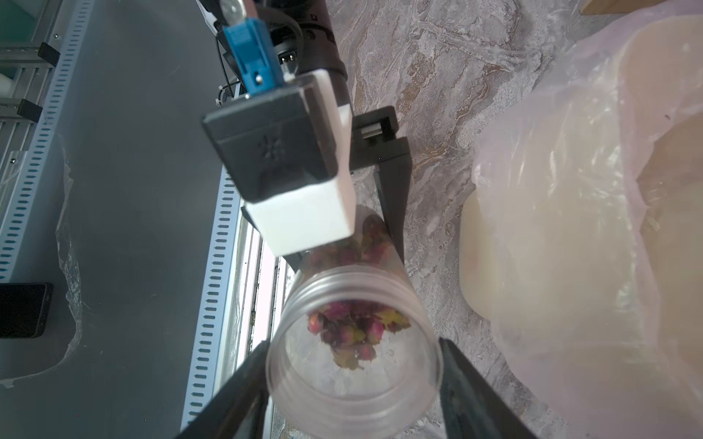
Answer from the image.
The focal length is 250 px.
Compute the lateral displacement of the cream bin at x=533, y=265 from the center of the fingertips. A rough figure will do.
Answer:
12 cm right
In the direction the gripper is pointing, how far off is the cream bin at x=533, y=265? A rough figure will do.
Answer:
7 cm
